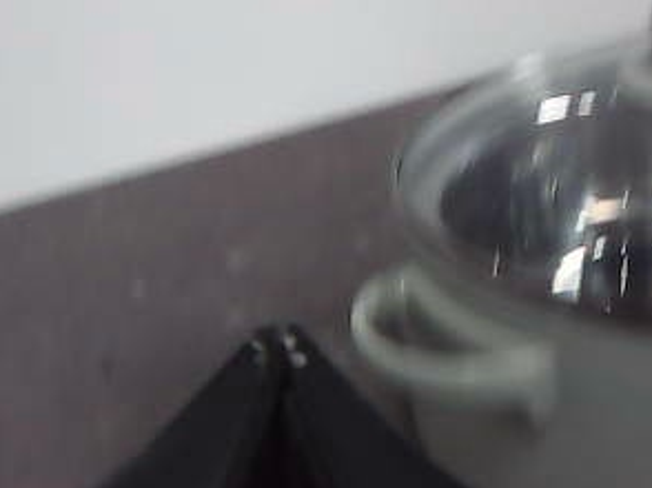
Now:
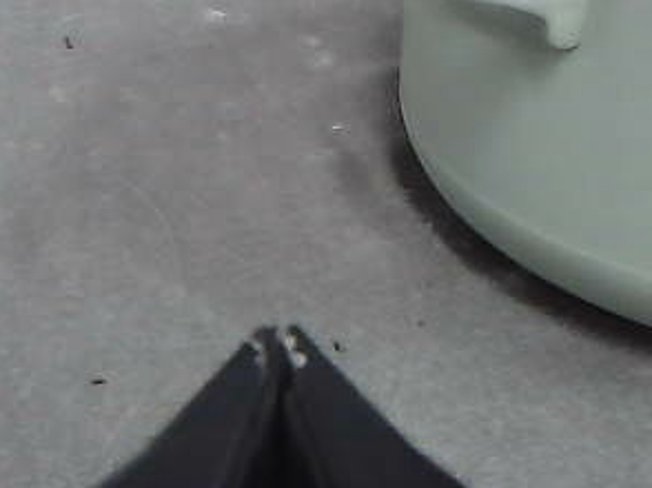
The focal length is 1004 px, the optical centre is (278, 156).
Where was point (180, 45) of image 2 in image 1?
[208, 358]
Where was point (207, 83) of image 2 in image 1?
hidden
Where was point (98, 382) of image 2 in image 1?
out of view
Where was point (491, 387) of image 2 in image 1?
out of view
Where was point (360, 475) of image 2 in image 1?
on the gripper
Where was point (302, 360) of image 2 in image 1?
on the gripper
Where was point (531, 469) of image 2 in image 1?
out of view
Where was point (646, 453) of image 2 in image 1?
out of view
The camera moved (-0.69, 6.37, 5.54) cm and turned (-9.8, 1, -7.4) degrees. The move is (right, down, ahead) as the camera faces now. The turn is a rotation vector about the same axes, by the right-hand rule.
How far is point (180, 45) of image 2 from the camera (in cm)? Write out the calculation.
Same point in image 1: (208, 358)
Lens distortion: small
With the camera's turn undone = (208, 358) rotated by (9.8, -1, 7.4) degrees = (178, 173)
Parallax in y = 173 - 45 = 128 px
Pixels from centre = 173 - 156 = 17 px
Depth = (focal length * move down - pixels from centre * move ahead) / parallax = (1004 * 6.37 - 17 * 5.54) / 128 = (6395.48 - 94.18) / 128 = 6301.3 / 128 = 49.2 cm
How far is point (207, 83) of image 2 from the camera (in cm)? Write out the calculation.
Same point in image 1: hidden, so can't triangulate
Depth by eye: about 46.0 cm
